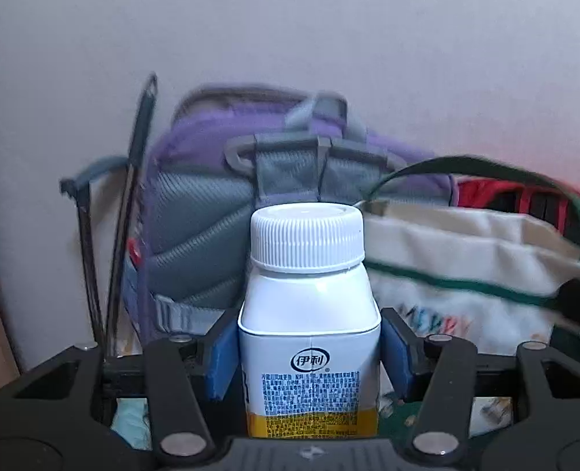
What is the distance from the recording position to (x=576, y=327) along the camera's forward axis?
0.506 feet

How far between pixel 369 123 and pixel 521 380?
498 mm

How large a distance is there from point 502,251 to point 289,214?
4.09 inches

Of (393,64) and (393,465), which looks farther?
(393,64)

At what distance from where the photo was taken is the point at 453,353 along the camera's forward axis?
92mm

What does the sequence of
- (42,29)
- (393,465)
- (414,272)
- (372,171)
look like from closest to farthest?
(393,465) → (414,272) → (372,171) → (42,29)

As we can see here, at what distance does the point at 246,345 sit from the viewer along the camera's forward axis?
0.125 m

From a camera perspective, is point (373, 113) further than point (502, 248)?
Yes

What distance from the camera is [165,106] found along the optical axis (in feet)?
1.708

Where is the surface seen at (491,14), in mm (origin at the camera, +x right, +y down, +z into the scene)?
(261, -288, 468)

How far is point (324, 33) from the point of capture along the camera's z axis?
485 mm

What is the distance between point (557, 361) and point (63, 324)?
2.546ft

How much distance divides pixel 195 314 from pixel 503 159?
1.528ft

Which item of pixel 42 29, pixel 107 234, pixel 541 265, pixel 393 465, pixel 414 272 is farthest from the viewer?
pixel 107 234

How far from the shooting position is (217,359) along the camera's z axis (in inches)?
4.22

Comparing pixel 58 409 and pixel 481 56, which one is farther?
pixel 481 56

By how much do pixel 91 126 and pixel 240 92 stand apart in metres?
0.211

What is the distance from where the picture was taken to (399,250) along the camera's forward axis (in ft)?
0.646

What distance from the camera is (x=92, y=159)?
21.60 inches

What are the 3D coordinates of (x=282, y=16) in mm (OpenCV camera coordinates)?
(-11, -263, 474)

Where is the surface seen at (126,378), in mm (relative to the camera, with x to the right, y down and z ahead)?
(-37, 32, 90)

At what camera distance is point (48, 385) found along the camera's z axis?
80mm

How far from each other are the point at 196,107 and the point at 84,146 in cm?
17.2
